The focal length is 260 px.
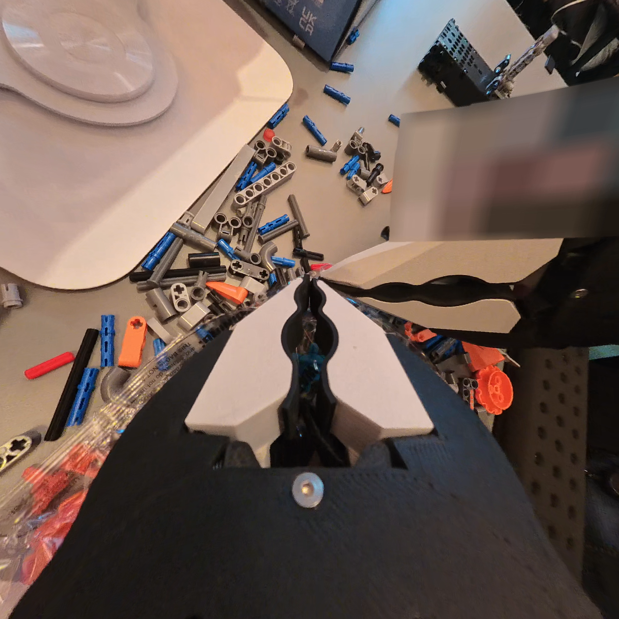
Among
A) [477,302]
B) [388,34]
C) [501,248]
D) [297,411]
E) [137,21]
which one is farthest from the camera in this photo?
[388,34]

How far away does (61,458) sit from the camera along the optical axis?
0.349ft

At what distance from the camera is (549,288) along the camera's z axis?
122mm

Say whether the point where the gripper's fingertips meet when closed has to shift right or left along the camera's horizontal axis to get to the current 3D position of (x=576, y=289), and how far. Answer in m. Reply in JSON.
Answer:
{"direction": "right", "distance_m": 0.114}

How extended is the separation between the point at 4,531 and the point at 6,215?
12.5cm

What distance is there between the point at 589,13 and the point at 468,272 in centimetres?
208.5

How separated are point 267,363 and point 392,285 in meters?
0.089

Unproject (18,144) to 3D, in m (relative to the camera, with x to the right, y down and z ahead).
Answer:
(-0.136, -0.077, 0.121)

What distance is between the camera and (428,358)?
0.659ft

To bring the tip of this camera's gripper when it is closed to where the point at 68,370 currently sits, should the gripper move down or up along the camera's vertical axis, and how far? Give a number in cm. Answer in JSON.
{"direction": "down", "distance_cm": 4.3}

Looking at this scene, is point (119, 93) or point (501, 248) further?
point (119, 93)

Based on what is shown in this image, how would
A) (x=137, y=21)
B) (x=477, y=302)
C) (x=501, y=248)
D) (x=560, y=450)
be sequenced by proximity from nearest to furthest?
(x=501, y=248) → (x=477, y=302) → (x=137, y=21) → (x=560, y=450)

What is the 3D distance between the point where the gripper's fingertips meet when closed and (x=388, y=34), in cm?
31.3

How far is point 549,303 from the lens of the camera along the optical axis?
12.4cm

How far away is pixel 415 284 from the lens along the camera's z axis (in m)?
0.125

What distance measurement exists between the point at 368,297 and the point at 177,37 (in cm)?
20.7

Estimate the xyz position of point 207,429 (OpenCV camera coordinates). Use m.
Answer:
(-0.025, 0.030, 0.064)

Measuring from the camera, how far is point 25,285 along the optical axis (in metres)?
0.115

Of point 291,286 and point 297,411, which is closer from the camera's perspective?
point 297,411

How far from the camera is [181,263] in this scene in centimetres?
14.4

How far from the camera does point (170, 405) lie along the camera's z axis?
0.227 ft

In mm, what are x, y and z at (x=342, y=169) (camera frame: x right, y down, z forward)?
(26, -109, 202)

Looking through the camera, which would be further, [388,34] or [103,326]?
[388,34]

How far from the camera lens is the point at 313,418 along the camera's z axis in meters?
0.132

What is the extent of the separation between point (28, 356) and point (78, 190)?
81 mm

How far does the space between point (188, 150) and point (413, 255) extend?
0.144 meters

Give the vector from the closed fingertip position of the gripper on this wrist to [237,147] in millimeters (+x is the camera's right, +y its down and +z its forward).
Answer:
(-47, -91, 18)
